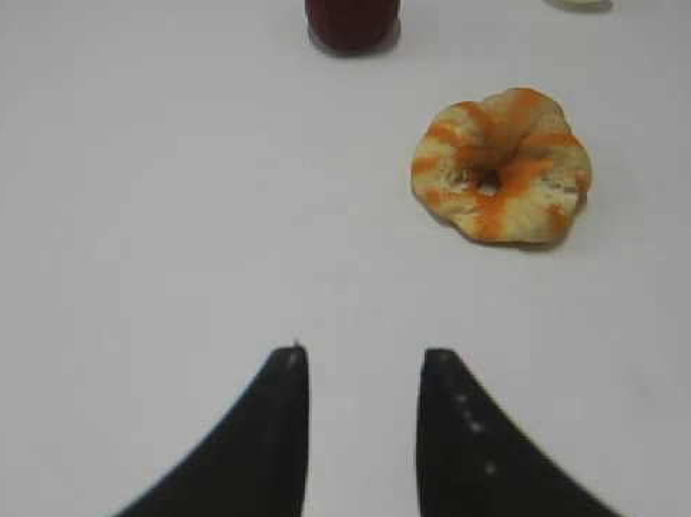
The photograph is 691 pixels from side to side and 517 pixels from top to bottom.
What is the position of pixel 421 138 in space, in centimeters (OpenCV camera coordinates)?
(4.8, -7.7, 44.4)

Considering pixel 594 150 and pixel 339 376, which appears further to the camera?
pixel 594 150

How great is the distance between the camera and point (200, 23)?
51.0 cm

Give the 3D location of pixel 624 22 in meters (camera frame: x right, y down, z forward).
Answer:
(0.215, -0.183, 0.534)

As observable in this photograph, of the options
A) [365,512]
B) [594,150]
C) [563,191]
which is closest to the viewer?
[365,512]

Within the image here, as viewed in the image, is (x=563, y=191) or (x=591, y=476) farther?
(x=563, y=191)

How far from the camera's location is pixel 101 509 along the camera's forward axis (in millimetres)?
313

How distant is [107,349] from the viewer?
35.3 cm

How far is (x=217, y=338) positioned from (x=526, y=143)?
0.685ft

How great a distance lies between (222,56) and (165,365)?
24.0 cm

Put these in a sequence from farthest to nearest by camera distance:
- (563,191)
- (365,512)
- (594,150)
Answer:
(594,150) → (563,191) → (365,512)

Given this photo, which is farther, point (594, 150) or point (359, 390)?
point (594, 150)

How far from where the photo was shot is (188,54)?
0.488 m

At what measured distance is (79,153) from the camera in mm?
429

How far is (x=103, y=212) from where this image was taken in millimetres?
402

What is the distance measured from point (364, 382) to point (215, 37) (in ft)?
0.943

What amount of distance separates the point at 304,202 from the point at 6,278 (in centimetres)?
16.5

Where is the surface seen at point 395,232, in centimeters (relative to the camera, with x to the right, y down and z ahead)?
(2.9, -1.5, 40.2)

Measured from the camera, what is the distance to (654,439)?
1.122 ft

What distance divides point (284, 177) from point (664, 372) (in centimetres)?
23.4

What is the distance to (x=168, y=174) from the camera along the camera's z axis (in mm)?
420

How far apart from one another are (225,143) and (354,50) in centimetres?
12.5

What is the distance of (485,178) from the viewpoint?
422 millimetres
